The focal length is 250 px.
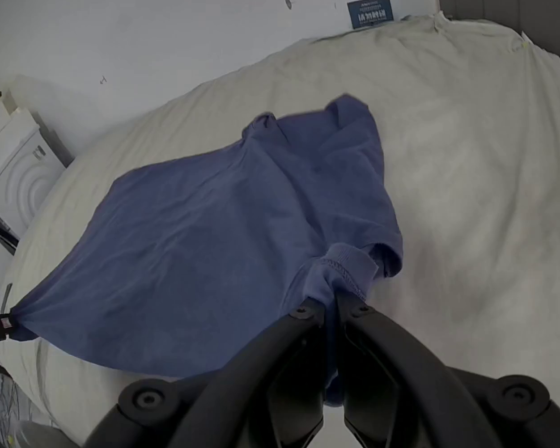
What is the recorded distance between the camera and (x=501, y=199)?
0.188 m

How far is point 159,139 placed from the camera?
0.650 meters

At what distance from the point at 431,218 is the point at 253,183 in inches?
8.28

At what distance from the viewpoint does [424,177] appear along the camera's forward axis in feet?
0.806

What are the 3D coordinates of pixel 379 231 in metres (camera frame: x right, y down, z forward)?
(0.079, 0.008, 0.193)

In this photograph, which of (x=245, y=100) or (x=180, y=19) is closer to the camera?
(x=245, y=100)

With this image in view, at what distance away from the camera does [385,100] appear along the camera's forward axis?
35.1 centimetres

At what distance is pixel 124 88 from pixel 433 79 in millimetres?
1338

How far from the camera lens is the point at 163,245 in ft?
1.102

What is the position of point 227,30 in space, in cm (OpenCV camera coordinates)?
(-25.9, -76.6, 82.9)

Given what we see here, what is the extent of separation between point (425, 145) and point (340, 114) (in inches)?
5.02

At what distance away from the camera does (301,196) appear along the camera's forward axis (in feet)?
0.883

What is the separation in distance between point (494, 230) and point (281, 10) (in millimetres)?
1041

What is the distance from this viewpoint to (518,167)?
190mm

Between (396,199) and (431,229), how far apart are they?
0.172 ft

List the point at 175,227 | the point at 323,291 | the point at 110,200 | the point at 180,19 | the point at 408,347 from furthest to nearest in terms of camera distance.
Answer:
the point at 180,19 → the point at 110,200 → the point at 175,227 → the point at 323,291 → the point at 408,347

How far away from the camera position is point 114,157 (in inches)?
29.82

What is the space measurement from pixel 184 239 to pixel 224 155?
0.160 m

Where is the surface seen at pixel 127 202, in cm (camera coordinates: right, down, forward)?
(-30.5, -3.0, 45.5)

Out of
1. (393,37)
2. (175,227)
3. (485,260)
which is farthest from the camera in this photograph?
(393,37)

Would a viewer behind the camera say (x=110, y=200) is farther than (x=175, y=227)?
Yes

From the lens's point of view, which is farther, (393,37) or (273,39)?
(273,39)

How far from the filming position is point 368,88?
0.391m
